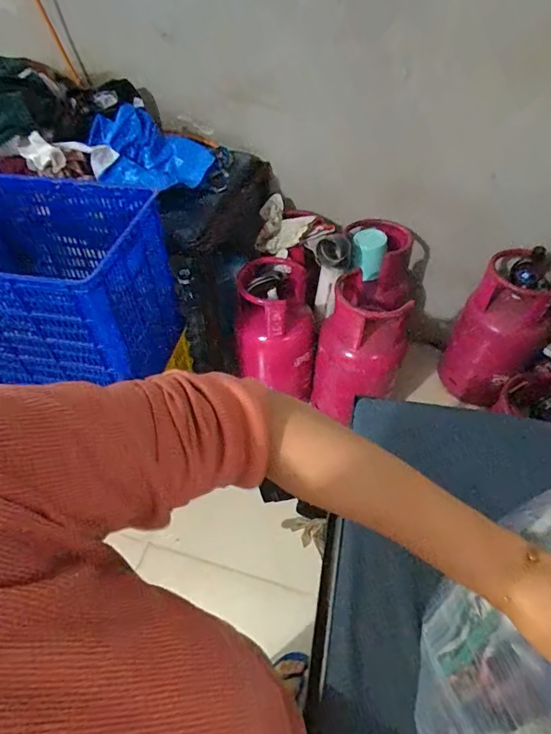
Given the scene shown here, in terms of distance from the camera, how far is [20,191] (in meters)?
1.21

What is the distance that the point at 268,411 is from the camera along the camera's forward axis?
336mm

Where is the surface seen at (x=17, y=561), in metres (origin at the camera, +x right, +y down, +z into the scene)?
(-0.149, 0.112, 0.254)

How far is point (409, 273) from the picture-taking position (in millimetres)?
1759

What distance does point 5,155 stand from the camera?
1.26 metres

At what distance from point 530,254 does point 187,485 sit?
1.62m

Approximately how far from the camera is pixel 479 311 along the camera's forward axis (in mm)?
1708

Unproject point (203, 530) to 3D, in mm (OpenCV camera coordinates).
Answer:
(-253, 573, 1538)

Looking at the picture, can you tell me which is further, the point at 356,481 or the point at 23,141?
the point at 23,141

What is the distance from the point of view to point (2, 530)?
248 millimetres

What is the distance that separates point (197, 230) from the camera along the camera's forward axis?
153.1 centimetres

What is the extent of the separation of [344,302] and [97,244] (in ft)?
2.69

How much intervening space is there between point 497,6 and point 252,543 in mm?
1846

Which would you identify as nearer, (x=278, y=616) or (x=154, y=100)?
(x=278, y=616)

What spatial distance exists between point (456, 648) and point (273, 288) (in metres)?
1.20

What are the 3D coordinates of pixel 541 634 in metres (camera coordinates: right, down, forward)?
(0.162, 0.163, 0.268)

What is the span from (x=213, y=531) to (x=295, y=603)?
1.184 feet

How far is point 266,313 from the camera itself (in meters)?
1.45

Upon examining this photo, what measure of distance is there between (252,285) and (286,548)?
35.34 inches

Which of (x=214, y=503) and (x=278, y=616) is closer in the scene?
(x=278, y=616)

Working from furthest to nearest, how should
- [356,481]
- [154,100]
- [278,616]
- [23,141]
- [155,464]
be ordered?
[154,100] > [278,616] > [23,141] > [356,481] > [155,464]

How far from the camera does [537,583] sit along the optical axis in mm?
284

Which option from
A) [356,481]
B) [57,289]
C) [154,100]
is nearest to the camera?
[356,481]
